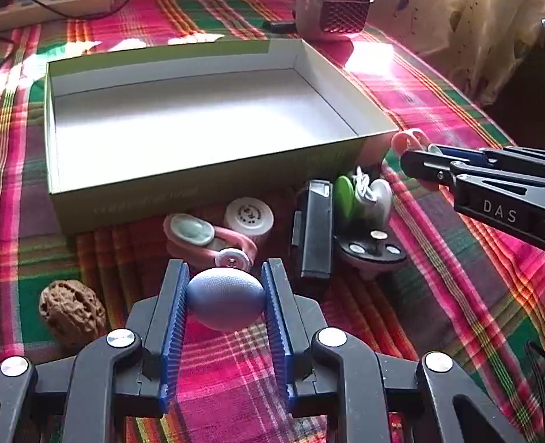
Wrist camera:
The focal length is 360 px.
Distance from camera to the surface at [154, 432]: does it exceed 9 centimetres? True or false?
True.
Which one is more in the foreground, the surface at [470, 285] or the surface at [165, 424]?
The surface at [165, 424].
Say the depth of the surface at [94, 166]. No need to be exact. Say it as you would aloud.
Twenty-one centimetres.
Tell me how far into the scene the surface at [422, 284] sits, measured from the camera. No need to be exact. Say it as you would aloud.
Twenty-two centimetres.
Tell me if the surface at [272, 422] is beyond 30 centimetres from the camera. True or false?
False.
